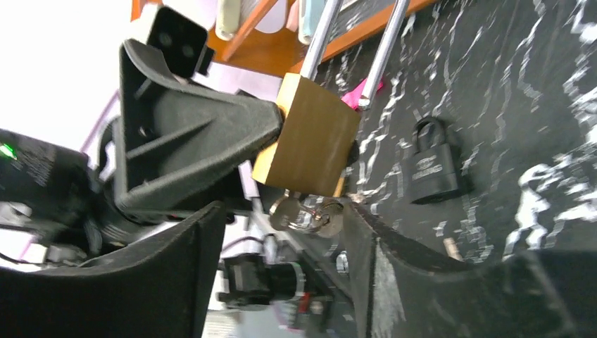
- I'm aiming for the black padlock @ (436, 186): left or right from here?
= right
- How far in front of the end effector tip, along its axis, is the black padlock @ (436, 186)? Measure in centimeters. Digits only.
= 8.8
